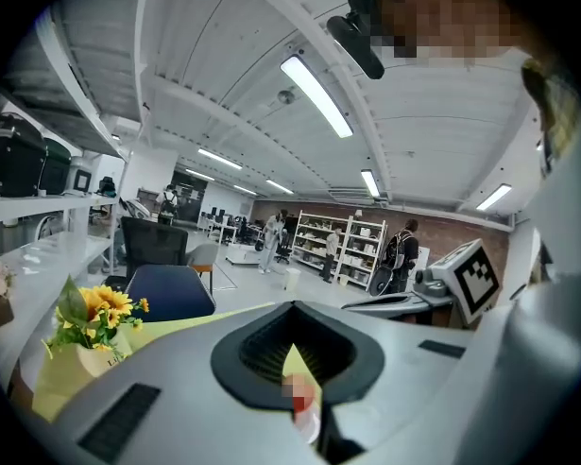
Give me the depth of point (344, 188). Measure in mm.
About 4278 mm.
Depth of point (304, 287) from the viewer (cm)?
About 303.1 cm.
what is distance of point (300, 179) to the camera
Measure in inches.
About 179.0 in.
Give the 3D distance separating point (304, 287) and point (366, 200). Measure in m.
About 3.226 m.
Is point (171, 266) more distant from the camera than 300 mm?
Yes.
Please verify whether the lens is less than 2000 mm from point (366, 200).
No.
